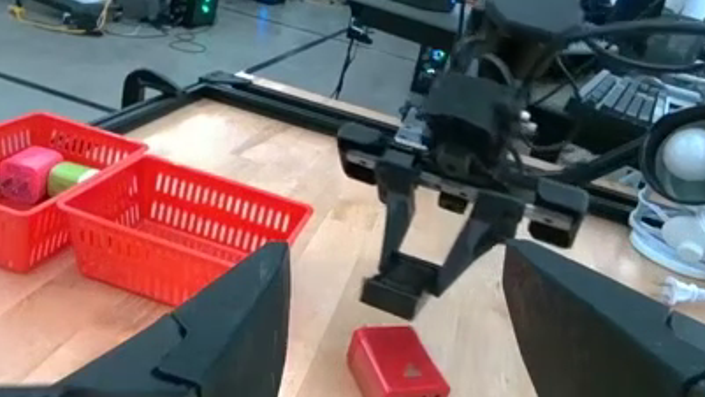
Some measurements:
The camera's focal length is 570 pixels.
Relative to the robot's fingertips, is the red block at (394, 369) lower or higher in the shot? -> lower
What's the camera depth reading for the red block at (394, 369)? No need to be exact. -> roughly 35 cm
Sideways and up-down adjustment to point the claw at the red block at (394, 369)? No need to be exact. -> right 2 cm, down 18 cm
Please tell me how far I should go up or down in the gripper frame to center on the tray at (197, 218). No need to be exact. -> down 15 cm
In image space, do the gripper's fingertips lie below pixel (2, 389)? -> no
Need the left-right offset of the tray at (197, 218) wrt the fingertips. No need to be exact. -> left 13 cm
